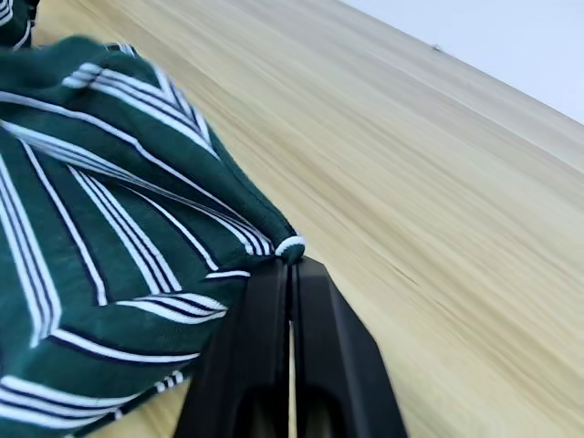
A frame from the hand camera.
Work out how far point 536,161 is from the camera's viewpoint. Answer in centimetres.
The depth is 31.6 centimetres.
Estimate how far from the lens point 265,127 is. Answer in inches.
Somewhere near 9.8 inches.
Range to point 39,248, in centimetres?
About 12.5 centimetres from the camera.
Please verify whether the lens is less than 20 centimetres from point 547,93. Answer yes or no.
No
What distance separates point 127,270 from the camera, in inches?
4.8 inches or so.
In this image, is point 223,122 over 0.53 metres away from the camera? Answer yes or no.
No
